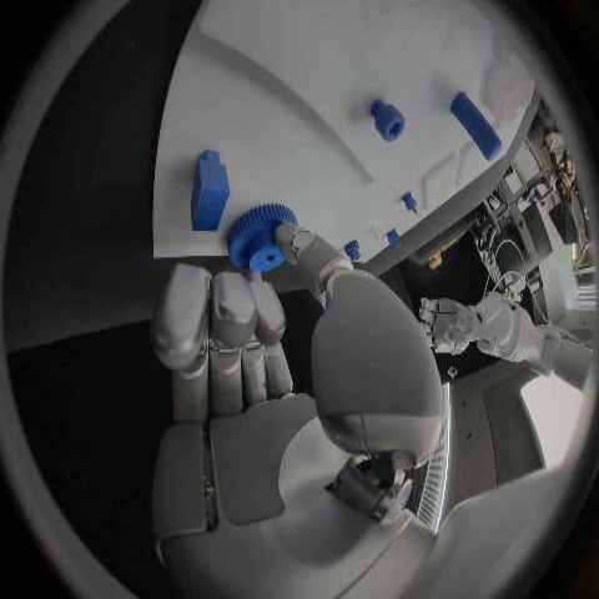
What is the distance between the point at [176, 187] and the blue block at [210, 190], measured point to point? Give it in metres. ~0.037 metres
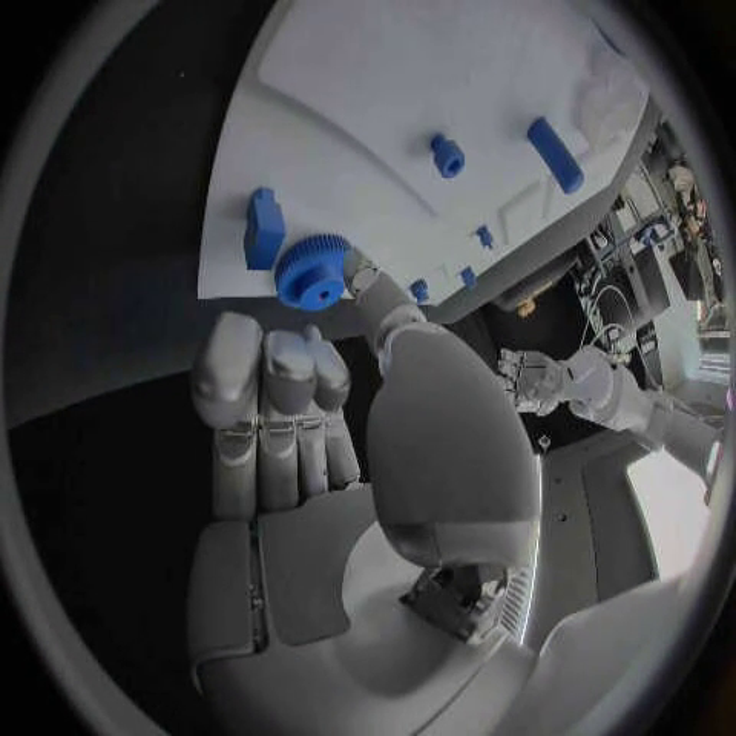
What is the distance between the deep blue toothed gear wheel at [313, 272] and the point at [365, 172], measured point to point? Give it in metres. ~0.059 metres
